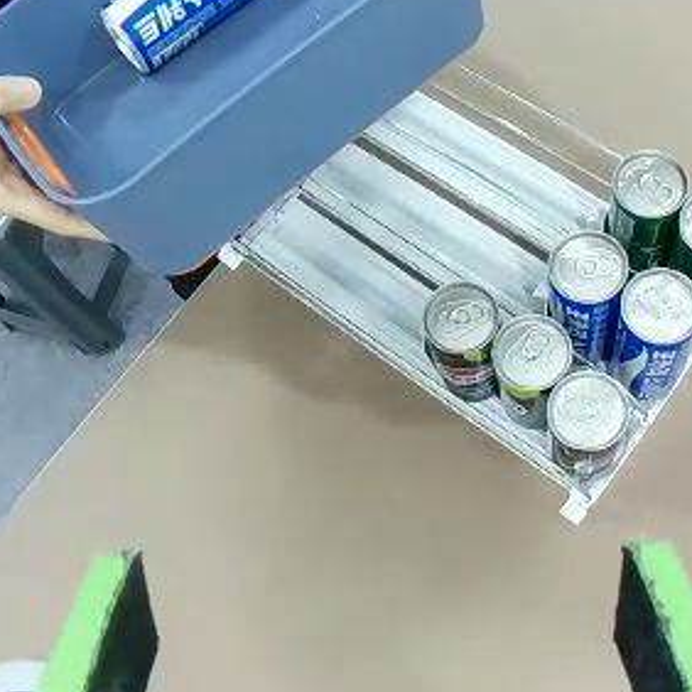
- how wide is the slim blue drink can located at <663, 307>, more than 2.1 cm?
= Yes.
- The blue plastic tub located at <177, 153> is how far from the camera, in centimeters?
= 41.5
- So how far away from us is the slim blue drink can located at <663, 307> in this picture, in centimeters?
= 53.4
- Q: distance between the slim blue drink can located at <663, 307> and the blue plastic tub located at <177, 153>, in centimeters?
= 30.9
